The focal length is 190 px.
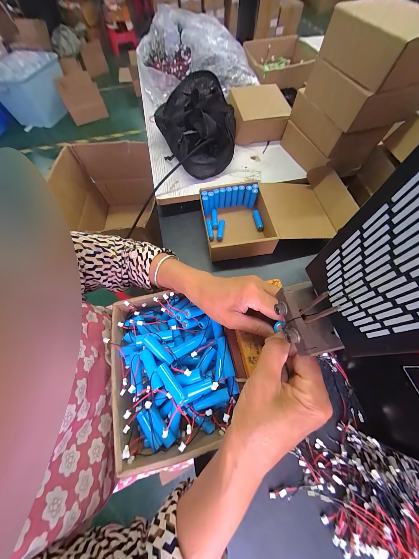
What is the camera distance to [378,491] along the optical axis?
9.08 inches

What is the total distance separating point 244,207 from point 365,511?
517 millimetres

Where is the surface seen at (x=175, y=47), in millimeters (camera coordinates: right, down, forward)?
(-111, -760, 608)

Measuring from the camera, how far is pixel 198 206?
1.487ft

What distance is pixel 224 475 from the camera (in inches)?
5.57

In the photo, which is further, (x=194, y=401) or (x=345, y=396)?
(x=345, y=396)

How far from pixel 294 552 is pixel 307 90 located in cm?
79.7

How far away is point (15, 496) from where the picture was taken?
152 mm

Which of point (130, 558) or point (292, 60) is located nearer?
point (130, 558)

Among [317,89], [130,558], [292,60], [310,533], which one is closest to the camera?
[130,558]

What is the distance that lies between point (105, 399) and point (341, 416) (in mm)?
338

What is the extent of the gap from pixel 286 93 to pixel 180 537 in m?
0.968

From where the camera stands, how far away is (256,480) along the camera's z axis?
0.456 ft

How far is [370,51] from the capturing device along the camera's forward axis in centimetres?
39.1

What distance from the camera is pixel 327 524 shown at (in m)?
0.226

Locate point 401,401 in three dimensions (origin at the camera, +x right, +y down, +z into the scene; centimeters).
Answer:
(26.9, 17.1, 26.0)

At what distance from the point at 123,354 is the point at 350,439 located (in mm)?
345

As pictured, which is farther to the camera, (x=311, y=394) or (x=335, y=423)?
(x=335, y=423)

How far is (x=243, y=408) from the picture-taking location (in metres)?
0.150

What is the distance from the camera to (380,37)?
377 mm

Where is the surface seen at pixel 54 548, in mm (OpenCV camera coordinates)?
(-145, 251, 173)

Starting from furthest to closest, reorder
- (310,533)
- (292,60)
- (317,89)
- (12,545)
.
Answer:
1. (292,60)
2. (317,89)
3. (310,533)
4. (12,545)
